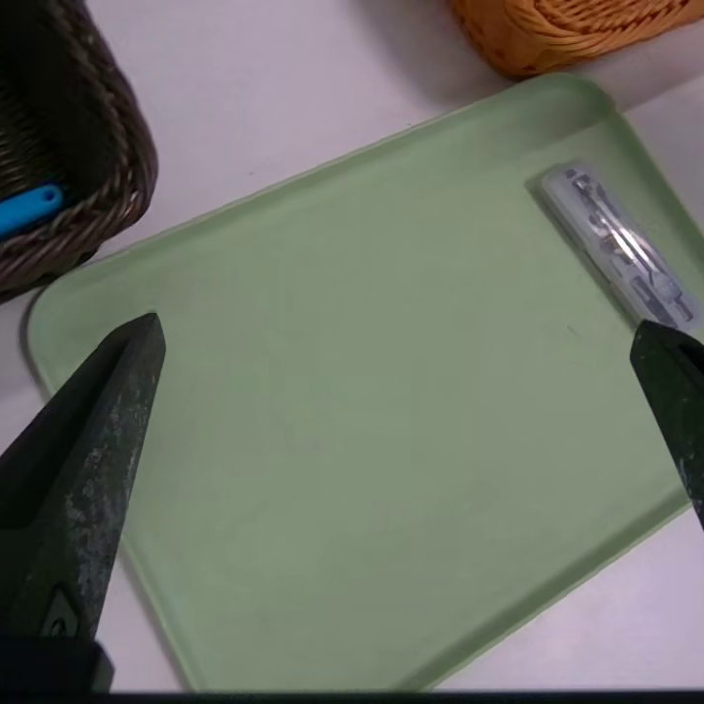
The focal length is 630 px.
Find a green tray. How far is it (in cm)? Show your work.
Pixel: (407, 467)
Edges: (317, 169), (532, 614)
Size in pixels = √((532 − 317)² + (614 − 169)²) = 494 px
True size ≈ 27.1 cm
Depth = focal length × true size ÷ size in pixels = 630 × 27.1 ÷ 494 = 34.6 cm
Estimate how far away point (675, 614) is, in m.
0.339
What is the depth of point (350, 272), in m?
0.359
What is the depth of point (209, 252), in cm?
35.0
